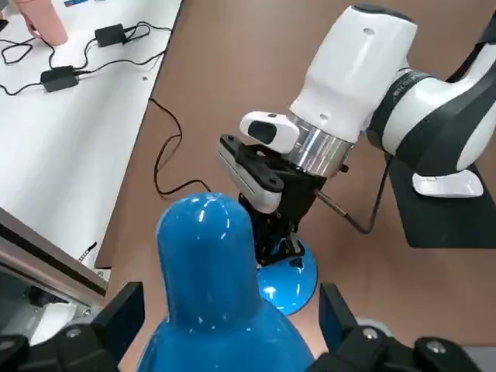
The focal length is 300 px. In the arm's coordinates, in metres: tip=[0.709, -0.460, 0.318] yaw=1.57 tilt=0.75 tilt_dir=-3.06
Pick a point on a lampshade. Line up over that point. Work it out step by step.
Lampshade: pixel (232, 306)
Spot straight below the gripper: (233, 287)
Gap right in the picture ~ 0.003 m
Gap up in the picture ~ -0.015 m
Picture right, in the arm's axes = (cos(yaw), sin(yaw)) = (cos(1.57), sin(1.57)) = (0.001, 1.000)
Picture up, in the arm's axes = (-sin(yaw), cos(yaw)) = (-1.000, 0.001)
Move = gap right * picture right + gap up * picture up = 0.003 * (0.001, 1.000) + (-0.015) * (-1.000, 0.001) = (0.015, 0.003) m
Target = tip + move = (0.709, -0.460) + (0.015, 0.003) = (0.724, -0.457) m
Distance to move = sqrt(0.015**2 + 0.003**2) = 0.015 m
Lined up before moving (within 0.02 m)? 0.015 < 0.02, so yes
